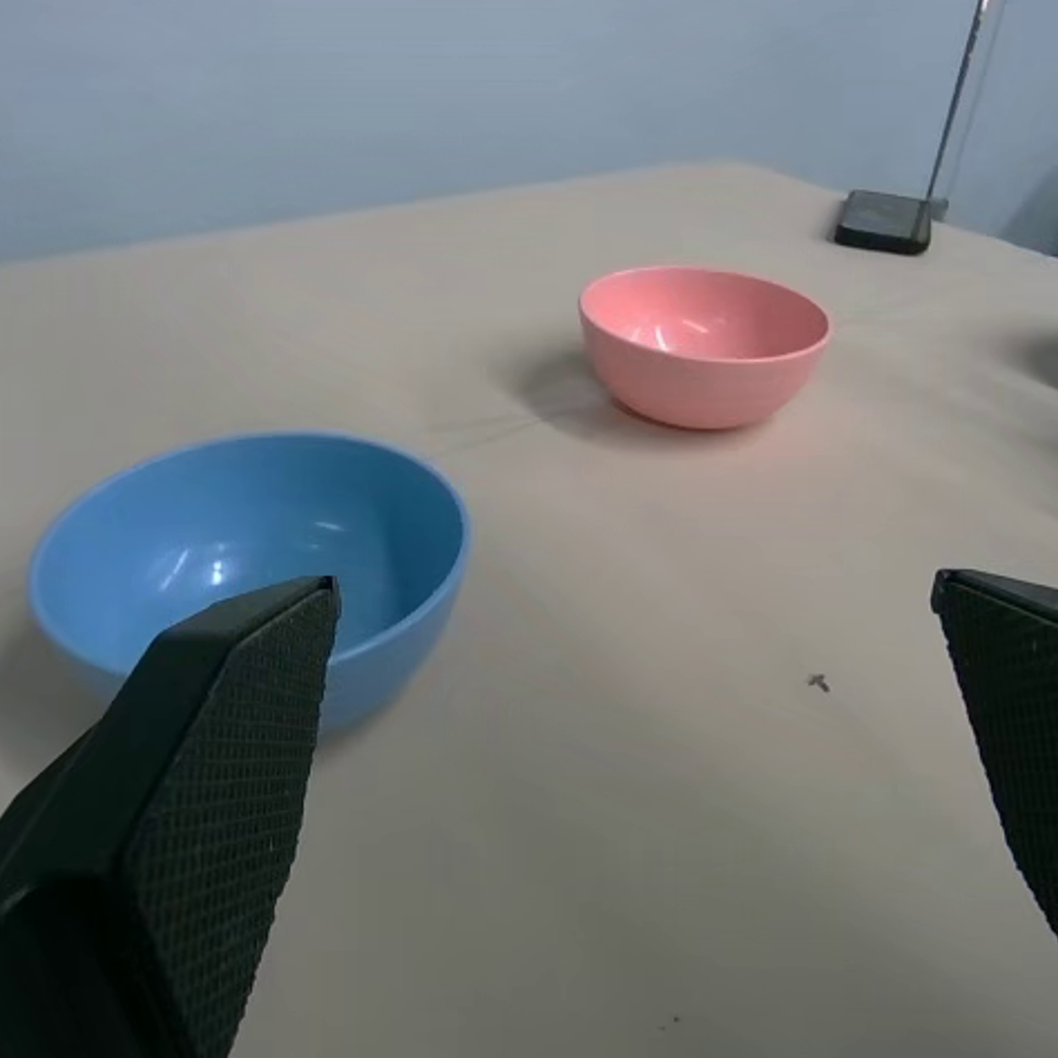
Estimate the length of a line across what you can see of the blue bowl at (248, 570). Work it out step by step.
Actual size ≈ 13.3 cm
Edges: (41, 542), (454, 598)
Size in pixels = √((454 − 41)² + (598 − 542)²) = 417 px
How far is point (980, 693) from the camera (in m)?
0.094
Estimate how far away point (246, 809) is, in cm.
7.4
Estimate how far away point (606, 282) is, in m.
0.475
